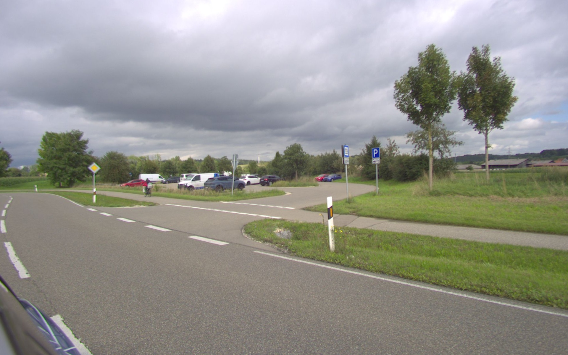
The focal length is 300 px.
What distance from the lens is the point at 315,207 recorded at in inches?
594

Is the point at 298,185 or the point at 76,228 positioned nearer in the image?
the point at 76,228

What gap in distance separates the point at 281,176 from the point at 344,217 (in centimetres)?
3186

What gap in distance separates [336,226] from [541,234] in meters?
5.52

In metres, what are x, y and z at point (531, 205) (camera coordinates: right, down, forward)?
(9.11, 1.03, 10.67)

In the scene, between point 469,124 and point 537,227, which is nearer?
point 537,227

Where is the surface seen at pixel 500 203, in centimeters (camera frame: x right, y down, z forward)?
(873, 103, 1166)

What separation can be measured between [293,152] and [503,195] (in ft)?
90.8

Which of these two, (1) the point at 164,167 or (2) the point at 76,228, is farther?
(1) the point at 164,167

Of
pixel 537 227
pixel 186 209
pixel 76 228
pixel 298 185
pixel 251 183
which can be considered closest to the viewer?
pixel 537 227

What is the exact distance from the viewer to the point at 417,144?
956 inches

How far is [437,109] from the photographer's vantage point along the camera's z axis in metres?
14.4

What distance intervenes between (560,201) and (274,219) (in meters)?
10.5

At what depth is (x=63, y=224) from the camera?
10.8 meters

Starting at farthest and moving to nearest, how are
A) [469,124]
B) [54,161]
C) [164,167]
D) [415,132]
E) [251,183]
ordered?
[164,167], [54,161], [251,183], [415,132], [469,124]

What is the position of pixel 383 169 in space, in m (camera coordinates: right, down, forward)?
(11.73, -0.74, 33.31)

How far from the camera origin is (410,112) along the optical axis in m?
14.3

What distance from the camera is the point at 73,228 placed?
9797 mm

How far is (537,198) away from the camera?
11625 mm

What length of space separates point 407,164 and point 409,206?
54.8 ft

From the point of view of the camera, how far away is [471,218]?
993 centimetres

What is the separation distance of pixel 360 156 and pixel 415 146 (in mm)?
20705

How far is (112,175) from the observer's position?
71037 millimetres
